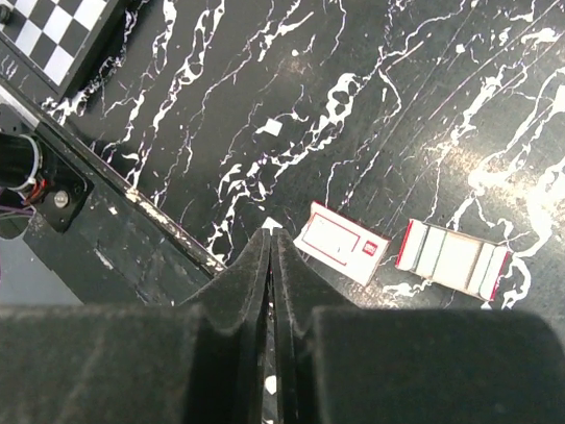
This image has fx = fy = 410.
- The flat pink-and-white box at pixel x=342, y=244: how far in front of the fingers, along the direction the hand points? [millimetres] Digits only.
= 91
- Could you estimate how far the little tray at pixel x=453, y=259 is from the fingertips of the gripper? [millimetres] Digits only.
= 198
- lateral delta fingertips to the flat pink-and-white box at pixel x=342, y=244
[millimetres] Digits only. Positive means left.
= -54
